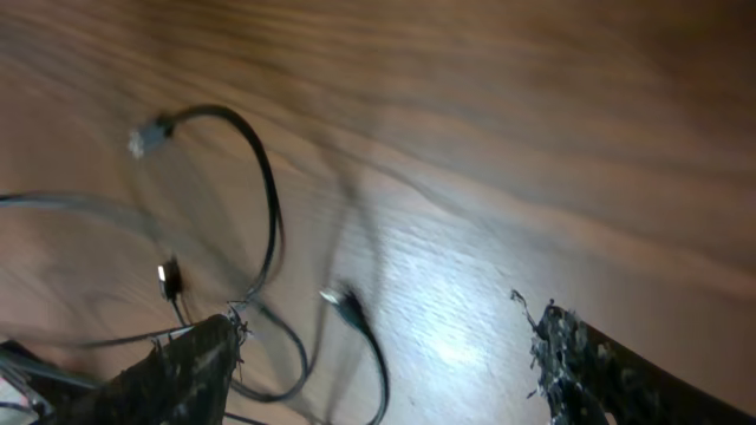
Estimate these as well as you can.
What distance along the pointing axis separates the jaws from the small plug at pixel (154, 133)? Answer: 21 centimetres
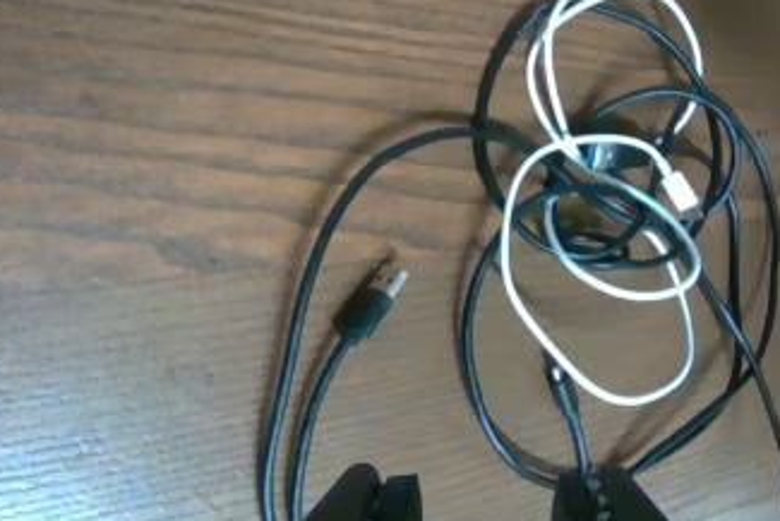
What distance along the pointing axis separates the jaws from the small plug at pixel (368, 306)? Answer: 18 centimetres
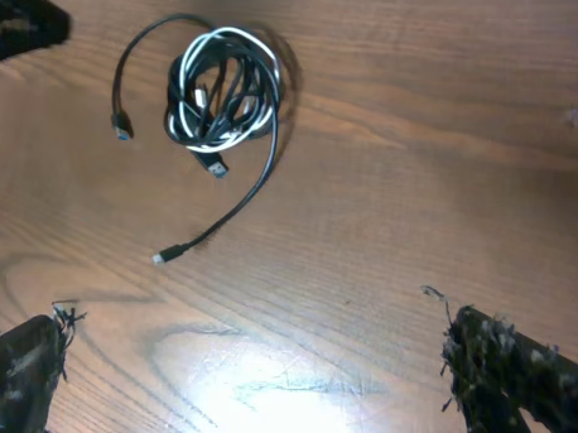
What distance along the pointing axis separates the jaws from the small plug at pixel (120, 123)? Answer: 34 centimetres
